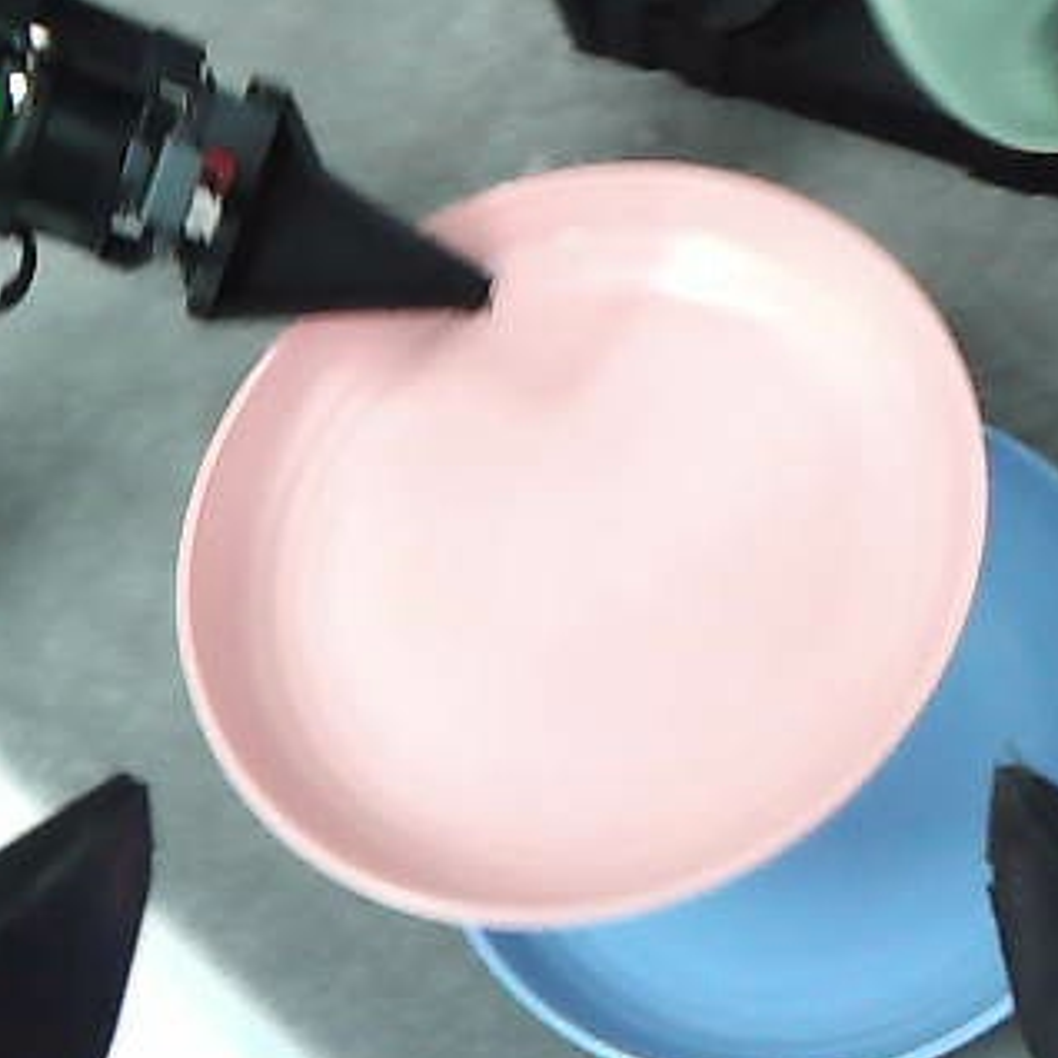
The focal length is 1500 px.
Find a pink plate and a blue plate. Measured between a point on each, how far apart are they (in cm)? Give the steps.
Pink plate: at (577, 583), depth ~ 37.1 cm
Blue plate: at (833, 966), depth ~ 37.7 cm
Offset across the image ~ 11.6 cm
Depth offset = 37.7 - 37.1 = 0.6 cm
Total distance = sqrt(offset across the image**2 + depth offset**2) = sqrt(11.6**2 + 0.6**2) = 11.6 cm
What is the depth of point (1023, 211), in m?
0.495
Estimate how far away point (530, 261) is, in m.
0.412
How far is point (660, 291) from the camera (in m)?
0.403
